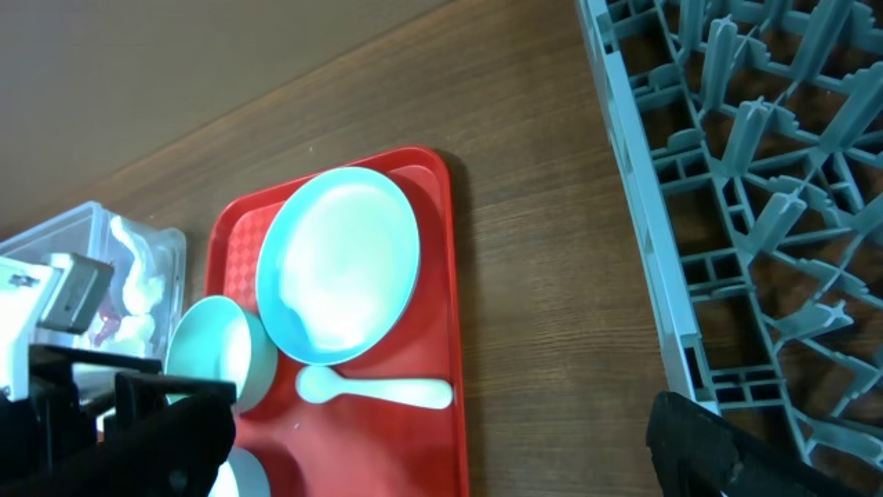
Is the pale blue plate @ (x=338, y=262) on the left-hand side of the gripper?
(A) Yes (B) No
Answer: A
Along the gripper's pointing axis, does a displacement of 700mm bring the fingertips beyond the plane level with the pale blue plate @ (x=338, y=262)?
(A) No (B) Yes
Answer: B
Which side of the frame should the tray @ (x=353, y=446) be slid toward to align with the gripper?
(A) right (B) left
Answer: A
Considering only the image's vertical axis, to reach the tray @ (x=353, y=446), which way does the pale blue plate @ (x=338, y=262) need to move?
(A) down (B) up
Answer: A
